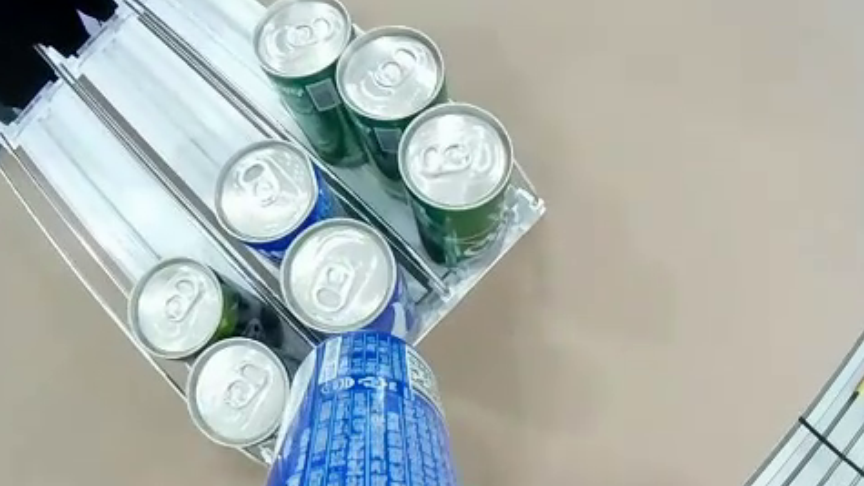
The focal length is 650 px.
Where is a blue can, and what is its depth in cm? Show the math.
Pixel: (275, 193)
Opposite edges: (227, 230), (313, 163)
Apparent size = sqrt((313 - 227)^2 + (230 - 163)^2) = 109 px
Actual size: about 5.1 cm
Depth = focal length * actual size / apparent size = 650 * 5.1 / 109 = 30.4 cm
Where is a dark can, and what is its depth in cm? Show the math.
Pixel: (391, 79)
Opposite edges: (355, 123), (445, 83)
Apparent size = sqrt((445 - 355)^2 + (123 - 83)^2) = 98 px
Actual size: about 4.6 cm
Depth = focal length * actual size / apparent size = 650 * 4.6 / 98 = 30.5 cm
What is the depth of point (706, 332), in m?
0.39
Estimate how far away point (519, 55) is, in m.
0.43
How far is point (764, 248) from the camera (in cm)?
39.0
